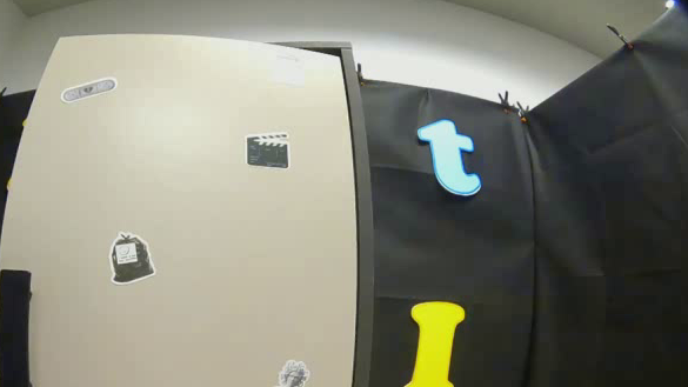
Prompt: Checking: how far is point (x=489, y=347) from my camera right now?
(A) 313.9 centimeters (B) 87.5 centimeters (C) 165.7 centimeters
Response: B

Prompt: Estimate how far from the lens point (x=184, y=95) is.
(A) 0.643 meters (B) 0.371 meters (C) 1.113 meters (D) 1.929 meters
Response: B

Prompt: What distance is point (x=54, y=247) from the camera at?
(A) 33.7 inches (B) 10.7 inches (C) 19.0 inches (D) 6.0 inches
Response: B

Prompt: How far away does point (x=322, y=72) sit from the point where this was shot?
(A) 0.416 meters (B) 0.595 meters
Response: A

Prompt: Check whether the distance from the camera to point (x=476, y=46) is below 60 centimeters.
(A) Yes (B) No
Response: B

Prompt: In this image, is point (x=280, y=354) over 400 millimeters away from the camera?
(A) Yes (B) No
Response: B

